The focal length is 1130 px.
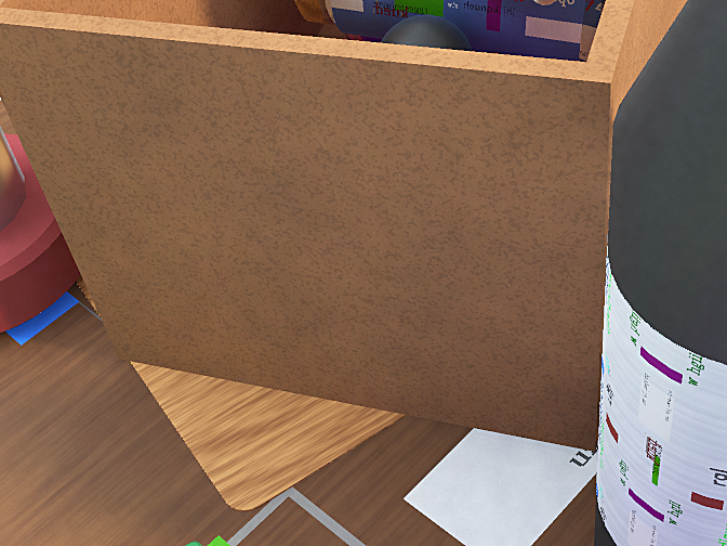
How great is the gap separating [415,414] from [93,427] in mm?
130

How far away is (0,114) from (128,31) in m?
0.298

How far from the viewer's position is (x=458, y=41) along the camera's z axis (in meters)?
0.472

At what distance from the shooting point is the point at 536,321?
0.371 meters

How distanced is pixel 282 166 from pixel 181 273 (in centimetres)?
8.1

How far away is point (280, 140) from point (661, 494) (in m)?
0.152

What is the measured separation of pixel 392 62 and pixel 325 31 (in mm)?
313

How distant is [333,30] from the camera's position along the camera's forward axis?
24.11 inches

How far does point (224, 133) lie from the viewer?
1.156ft

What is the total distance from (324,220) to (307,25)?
0.256 m

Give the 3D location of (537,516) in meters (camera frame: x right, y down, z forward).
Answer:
(0.062, 0.087, 0.401)

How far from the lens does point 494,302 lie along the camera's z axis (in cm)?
37.1

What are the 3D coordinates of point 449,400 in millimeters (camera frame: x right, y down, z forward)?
(32, 47, 420)

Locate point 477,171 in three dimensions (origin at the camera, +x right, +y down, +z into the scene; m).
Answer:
(0.033, -0.030, 0.330)

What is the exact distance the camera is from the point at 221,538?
1.349 ft

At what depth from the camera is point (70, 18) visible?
345mm

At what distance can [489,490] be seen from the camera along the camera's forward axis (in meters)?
0.411

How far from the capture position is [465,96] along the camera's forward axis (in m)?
0.310
